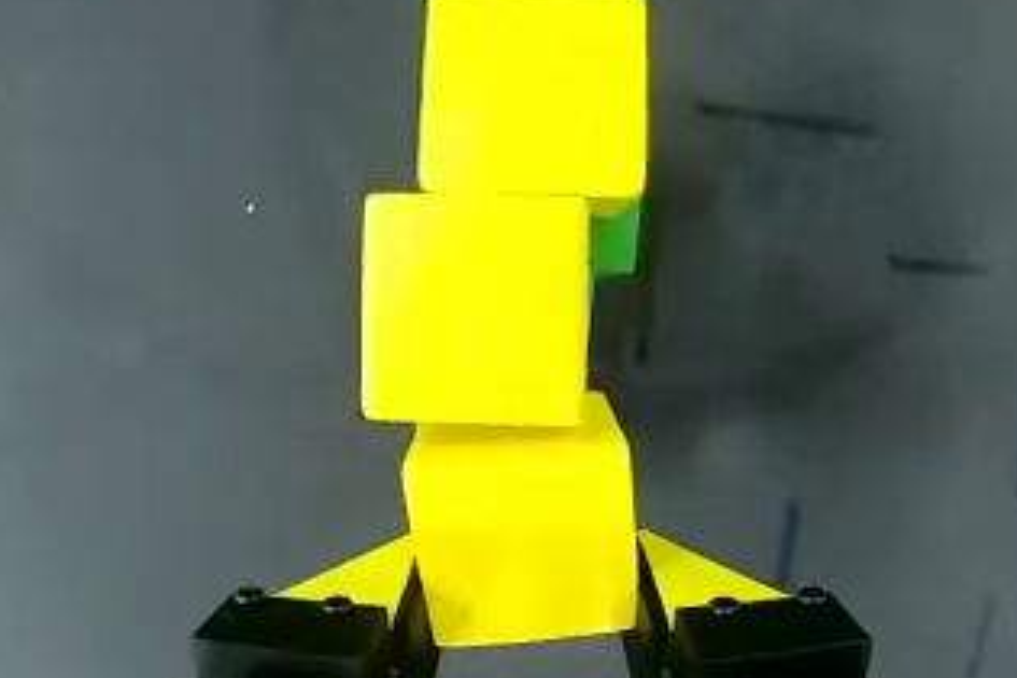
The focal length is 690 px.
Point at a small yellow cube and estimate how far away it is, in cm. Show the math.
Pixel: (476, 282)
Edges: (476, 198), (476, 424)
Apparent size = 424 - 198 = 226 px
True size ≈ 3.0 cm
Depth = focal length × true size / apparent size = 690 × 3.0 / 226 = 9.2 cm
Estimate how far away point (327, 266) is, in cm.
17.7
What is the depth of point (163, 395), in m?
0.177
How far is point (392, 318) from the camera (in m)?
0.088
